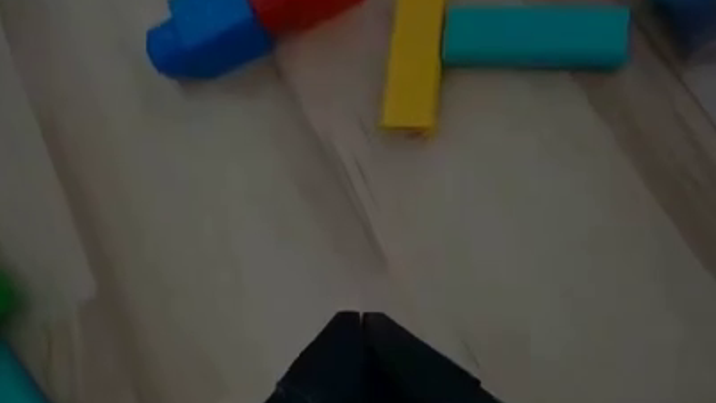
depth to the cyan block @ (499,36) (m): 0.254
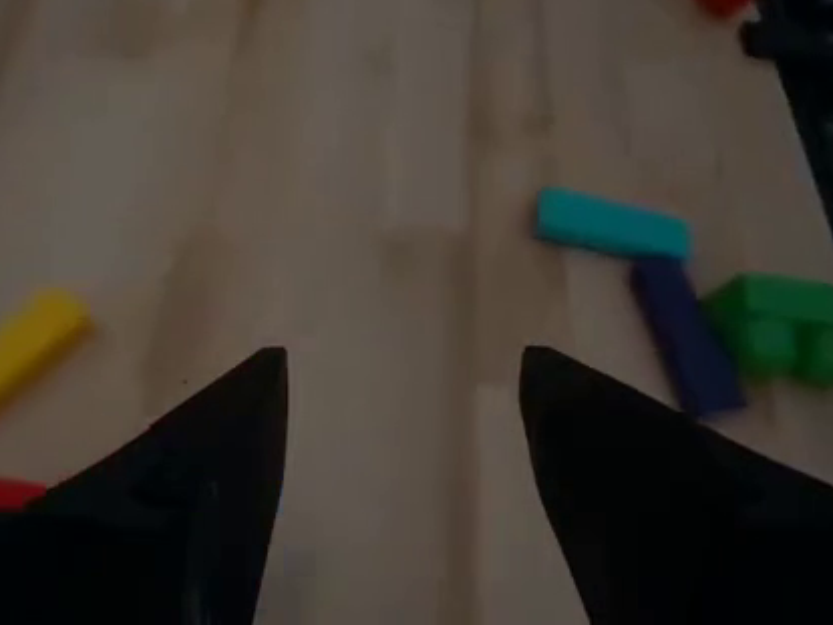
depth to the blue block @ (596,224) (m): 0.316
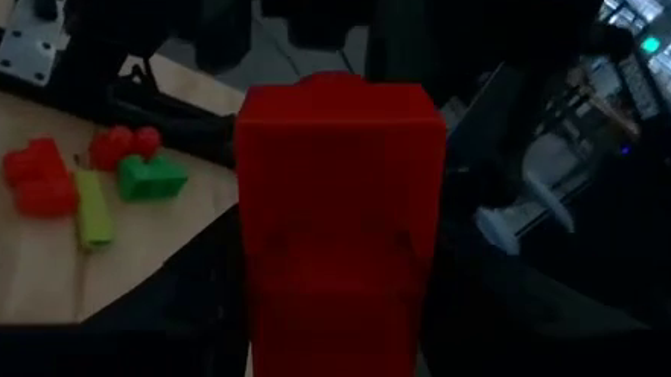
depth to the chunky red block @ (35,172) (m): 0.402
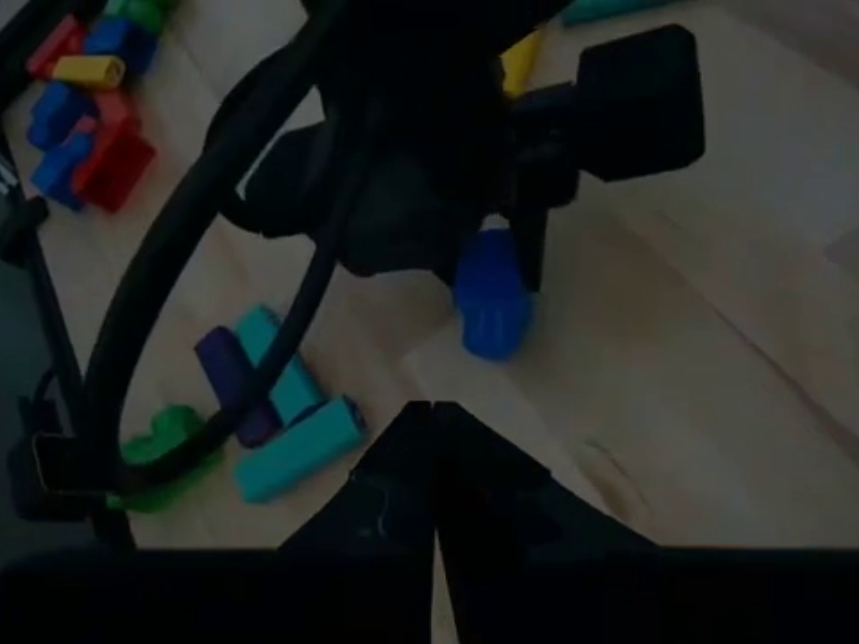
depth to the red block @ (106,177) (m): 0.443
